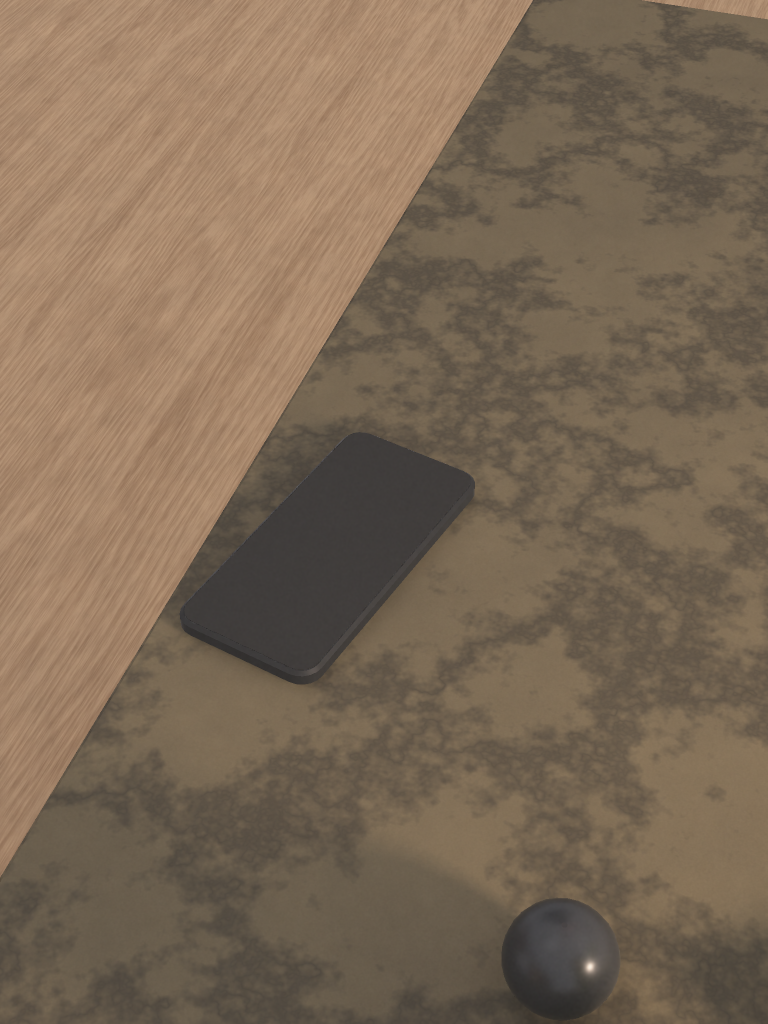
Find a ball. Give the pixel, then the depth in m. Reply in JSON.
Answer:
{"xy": [560, 959], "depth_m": 0.562}

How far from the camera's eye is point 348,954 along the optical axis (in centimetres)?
60.6

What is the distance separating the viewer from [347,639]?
70.7cm

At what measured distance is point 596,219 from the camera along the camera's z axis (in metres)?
0.938

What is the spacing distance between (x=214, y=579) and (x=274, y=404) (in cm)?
151.1

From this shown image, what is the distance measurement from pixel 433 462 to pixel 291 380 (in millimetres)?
1497

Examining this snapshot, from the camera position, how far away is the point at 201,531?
205.8 cm

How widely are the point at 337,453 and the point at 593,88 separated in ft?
1.218

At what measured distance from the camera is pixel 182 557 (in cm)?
202.6

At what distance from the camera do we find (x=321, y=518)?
0.756 metres

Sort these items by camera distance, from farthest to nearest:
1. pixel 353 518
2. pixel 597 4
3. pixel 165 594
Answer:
pixel 165 594, pixel 597 4, pixel 353 518

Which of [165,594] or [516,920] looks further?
[165,594]

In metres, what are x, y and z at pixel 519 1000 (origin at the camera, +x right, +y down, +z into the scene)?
(0.045, 0.162, 0.575)

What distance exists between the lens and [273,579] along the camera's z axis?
0.729 meters

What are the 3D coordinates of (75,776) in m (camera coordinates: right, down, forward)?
(-0.118, 0.101, 0.664)

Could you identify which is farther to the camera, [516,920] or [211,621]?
[211,621]

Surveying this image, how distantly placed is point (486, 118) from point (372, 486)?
0.336 metres

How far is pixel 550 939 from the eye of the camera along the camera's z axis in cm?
56.5
